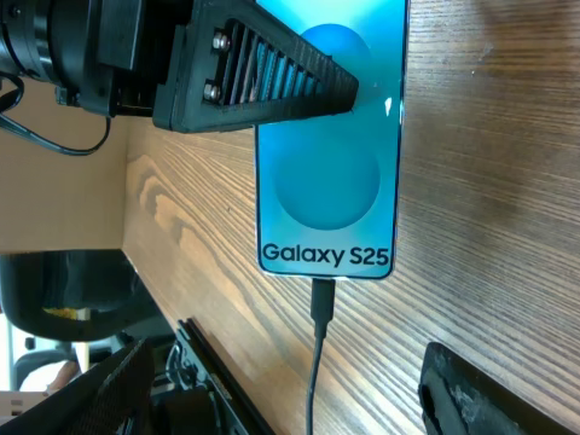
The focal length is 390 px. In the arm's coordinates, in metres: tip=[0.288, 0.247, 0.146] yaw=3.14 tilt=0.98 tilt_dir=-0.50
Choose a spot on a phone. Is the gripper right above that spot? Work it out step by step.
Phone: pixel (328, 156)
Where the gripper would land: (545, 285)
Error right in the image ≈ -0.061 m
Error up in the image ≈ 0.061 m
Image right, in the arm's axes = (cos(yaw), sin(yaw)) = (cos(3.14), sin(3.14)) = (-1.000, 0.002)
Image up, in the arm's axes = (-sin(yaw), cos(yaw)) = (-0.002, -1.000)
Move = error right × image right + error up × image up = -0.061 × (-1.000, 0.002) + 0.061 × (-0.002, -1.000) = (0.061, -0.061) m
Goal = tip + move = (0.288, 0.247) + (0.061, -0.061) = (0.349, 0.186) m
Length of the move = √(0.061² + (-0.061)²) = 0.086 m
Lined up (within 0.02 m)? 0.086 ≥ 0.02, so no
